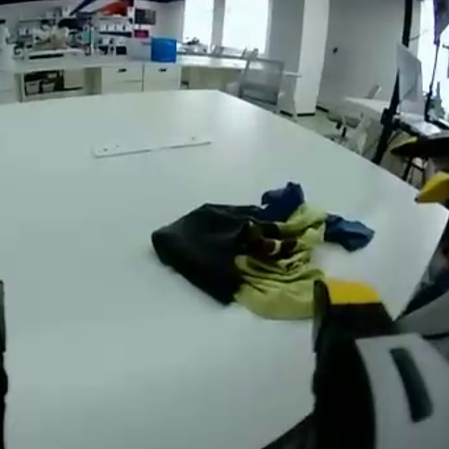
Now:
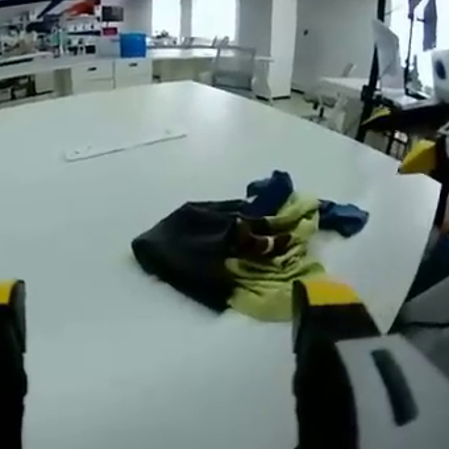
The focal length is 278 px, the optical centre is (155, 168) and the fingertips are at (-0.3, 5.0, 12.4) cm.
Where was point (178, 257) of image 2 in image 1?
[198, 251]
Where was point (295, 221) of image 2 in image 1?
[302, 230]
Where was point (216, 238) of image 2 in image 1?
[229, 236]
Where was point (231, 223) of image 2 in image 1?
[243, 224]
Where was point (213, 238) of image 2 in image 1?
[227, 236]
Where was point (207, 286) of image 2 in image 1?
[220, 281]
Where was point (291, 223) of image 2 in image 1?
[299, 230]
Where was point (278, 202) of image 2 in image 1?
[289, 210]
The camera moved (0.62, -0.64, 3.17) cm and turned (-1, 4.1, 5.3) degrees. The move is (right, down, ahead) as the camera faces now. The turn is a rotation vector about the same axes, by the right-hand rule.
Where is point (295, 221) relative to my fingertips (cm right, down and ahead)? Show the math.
Same point in image 1: (302, 230)
Lens distortion: too large to triangulate
Depth by eye ≈ 29.1 cm
Right of the camera ≈ 16.3 cm
Down from the camera ≈ 6.3 cm
From the fingertips = (right, down, depth) − fingertips = (16.3, 6.3, 29.1) − (-0.3, 5.0, 12.4) = (16.6, 1.3, 16.7) cm
Would the fingertips close on that exact spot? no
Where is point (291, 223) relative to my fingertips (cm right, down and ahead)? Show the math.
Same point in image 1: (299, 230)
Lens distortion: too large to triangulate
Depth by eye ≈ 29.0 cm
Right of the camera ≈ 15.7 cm
Down from the camera ≈ 6.4 cm
From the fingertips = (right, down, depth) − fingertips = (15.7, 6.4, 29.0) − (-0.3, 5.0, 12.4) = (16.0, 1.4, 16.6) cm
Would the fingertips close on that exact spot? no
